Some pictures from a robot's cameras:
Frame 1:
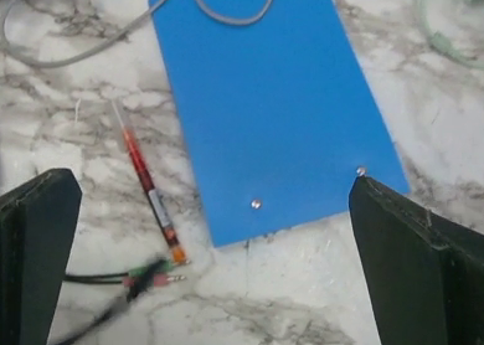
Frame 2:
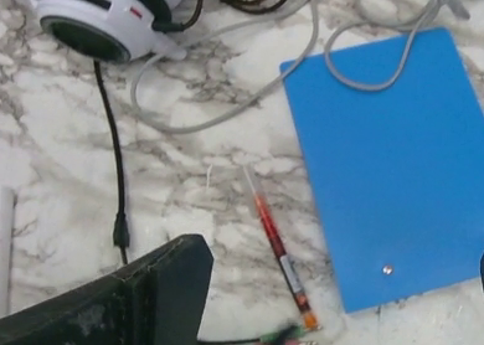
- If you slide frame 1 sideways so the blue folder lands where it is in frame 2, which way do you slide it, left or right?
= right
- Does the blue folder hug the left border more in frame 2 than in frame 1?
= no
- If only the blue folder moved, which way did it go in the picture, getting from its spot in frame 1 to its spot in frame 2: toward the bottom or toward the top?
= toward the bottom
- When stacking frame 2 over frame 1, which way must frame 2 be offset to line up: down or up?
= up
